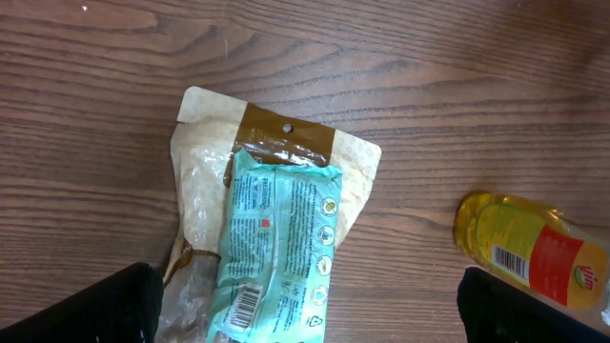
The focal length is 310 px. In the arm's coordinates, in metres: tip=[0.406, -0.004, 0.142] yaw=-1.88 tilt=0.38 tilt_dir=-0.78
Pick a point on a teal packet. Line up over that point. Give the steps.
Teal packet: at (270, 301)
Where the gripper would land: (275, 204)
Error right in the picture ≈ -0.003 m
Error up in the picture ≈ -0.062 m
Picture right, in the arm's axes = (cos(yaw), sin(yaw)) = (cos(-1.88), sin(-1.88)) = (-0.304, -0.953)
Picture up, in the arm's axes = (-sin(yaw), cos(yaw)) = (0.953, -0.304)
Move = error right × picture right + error up × picture up = -0.003 × (-0.304, -0.953) + (-0.062) × (0.953, -0.304) = (-0.058, 0.022) m
Goal = tip + move = (0.406, -0.004) + (-0.058, 0.022) = (0.348, 0.018) m
Length of the move = √((-0.058)² + 0.022²) = 0.062 m
Already lined up (within 0.02 m)? 0.062 ≥ 0.02, so no
